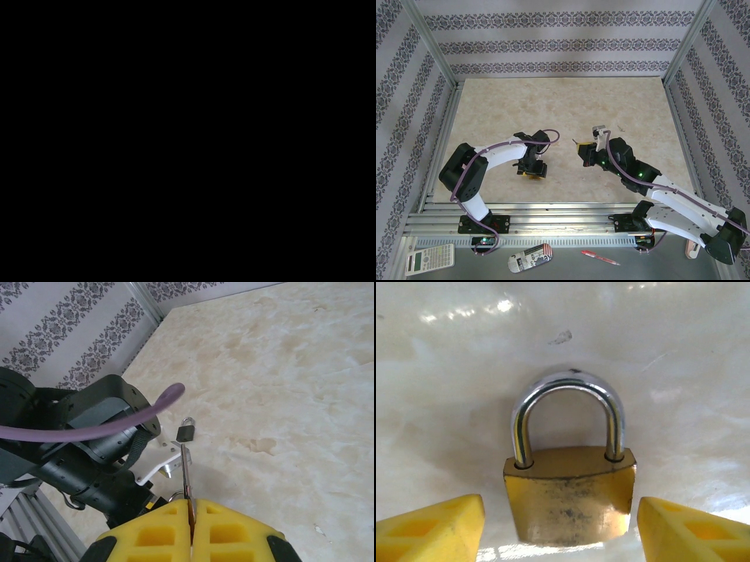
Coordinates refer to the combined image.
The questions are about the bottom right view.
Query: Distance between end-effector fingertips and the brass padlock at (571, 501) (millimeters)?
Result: 13 mm
